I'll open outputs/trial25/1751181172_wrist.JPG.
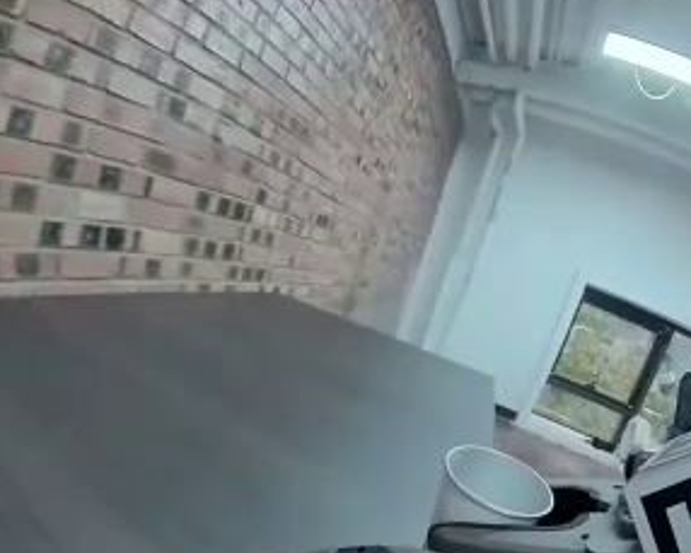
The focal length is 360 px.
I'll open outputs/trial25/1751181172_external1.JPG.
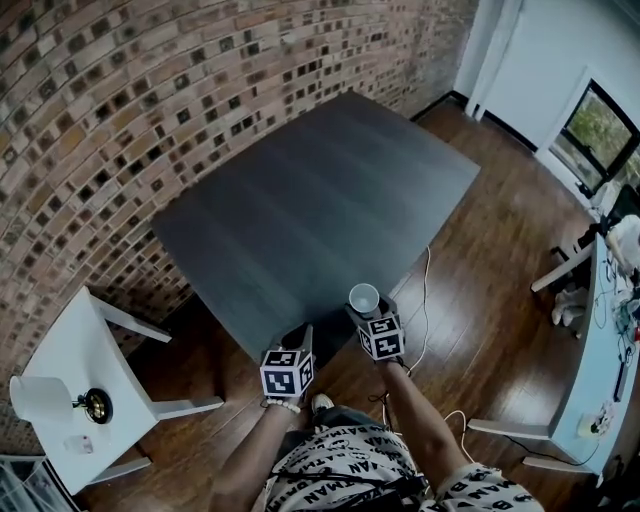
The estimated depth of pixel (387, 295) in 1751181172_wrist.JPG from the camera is eight feet.
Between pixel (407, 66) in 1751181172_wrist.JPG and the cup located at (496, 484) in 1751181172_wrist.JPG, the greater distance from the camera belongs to pixel (407, 66) in 1751181172_wrist.JPG.
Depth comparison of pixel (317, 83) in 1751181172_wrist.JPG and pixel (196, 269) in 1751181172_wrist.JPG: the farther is pixel (317, 83) in 1751181172_wrist.JPG.
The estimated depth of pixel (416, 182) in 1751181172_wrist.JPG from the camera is eight feet.
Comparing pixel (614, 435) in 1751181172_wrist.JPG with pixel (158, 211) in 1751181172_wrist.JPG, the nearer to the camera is pixel (158, 211) in 1751181172_wrist.JPG.
